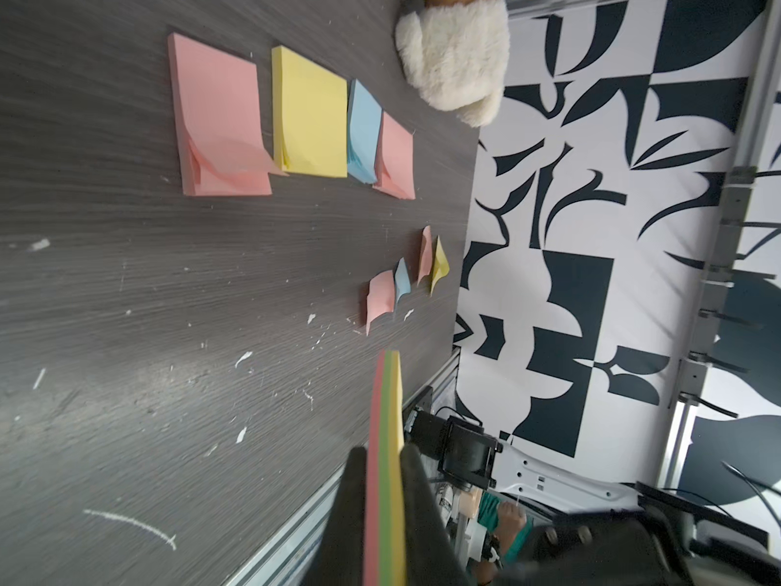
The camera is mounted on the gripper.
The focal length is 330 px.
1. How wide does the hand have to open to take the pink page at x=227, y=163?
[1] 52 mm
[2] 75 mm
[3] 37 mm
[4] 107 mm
1
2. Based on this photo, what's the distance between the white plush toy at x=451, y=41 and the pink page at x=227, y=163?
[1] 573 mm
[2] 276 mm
2
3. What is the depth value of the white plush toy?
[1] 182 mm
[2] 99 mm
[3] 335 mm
3
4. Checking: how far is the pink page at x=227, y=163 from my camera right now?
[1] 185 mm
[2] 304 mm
1
